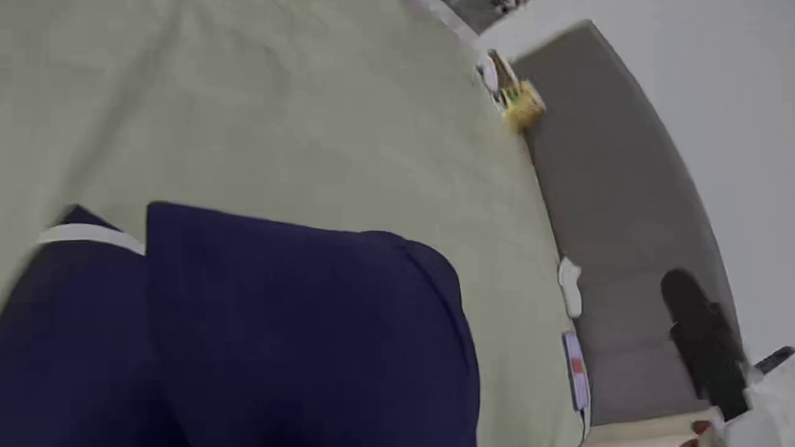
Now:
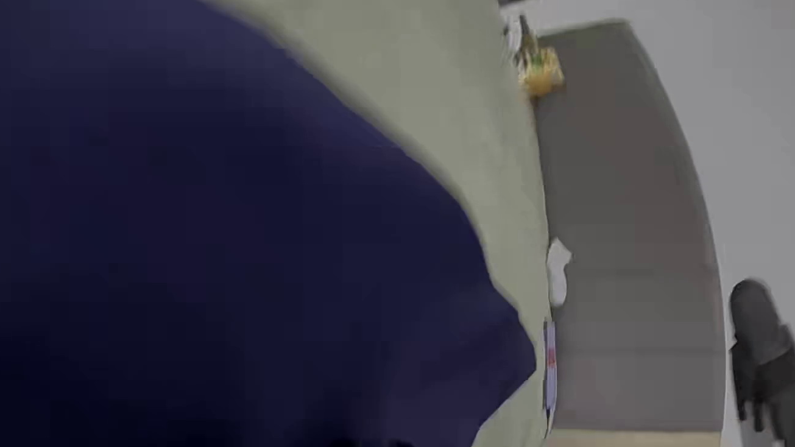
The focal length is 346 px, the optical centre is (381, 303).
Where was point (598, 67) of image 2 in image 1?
[574, 78]
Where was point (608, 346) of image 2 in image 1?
[629, 344]
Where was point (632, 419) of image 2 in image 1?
[662, 406]
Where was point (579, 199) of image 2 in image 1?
[580, 213]
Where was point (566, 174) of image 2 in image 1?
[566, 192]
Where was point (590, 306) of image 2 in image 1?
[607, 310]
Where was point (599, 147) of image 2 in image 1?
[590, 159]
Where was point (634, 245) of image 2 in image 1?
[637, 245]
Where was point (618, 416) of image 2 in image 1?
[649, 405]
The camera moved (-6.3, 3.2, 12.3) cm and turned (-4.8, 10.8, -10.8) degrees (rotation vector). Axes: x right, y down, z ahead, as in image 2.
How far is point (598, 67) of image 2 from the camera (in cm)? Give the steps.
Same point in image 1: (574, 78)
Lens distortion: too large to triangulate
Estimated depth ≈ 64.9 cm
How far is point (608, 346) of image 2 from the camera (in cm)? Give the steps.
Same point in image 1: (629, 344)
Lens distortion: too large to triangulate
Estimated depth ≈ 58.7 cm
